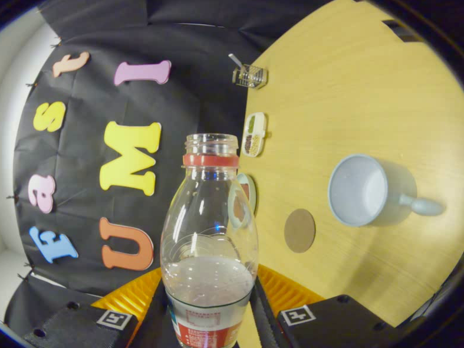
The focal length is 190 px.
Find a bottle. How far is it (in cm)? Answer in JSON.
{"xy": [209, 237], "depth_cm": 9.2}
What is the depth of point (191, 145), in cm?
9.9
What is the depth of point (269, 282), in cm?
10.5
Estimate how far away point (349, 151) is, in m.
0.239
